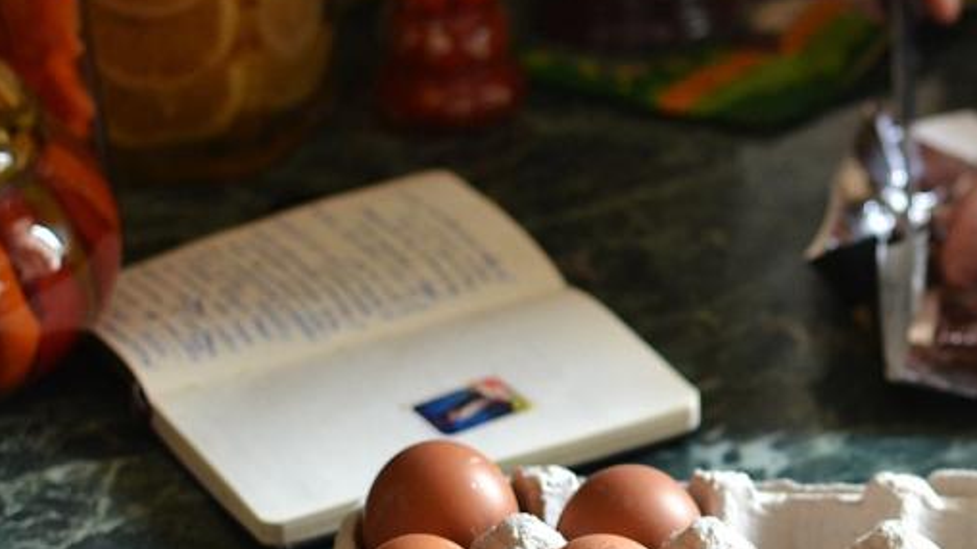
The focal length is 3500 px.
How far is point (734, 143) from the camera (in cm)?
116.9
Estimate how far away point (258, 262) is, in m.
1.057
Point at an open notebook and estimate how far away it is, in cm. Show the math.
Pixel: (377, 354)
Endpoints: (108, 344), (695, 394)
Span in the image = √((695 - 108)² + (394 - 344)²) = 589 px
True span ≈ 17.1 cm
Depth = focal length · true span / span in the image = 3500 · 17.1 / 589 = 101.6 cm
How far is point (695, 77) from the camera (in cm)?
119.9
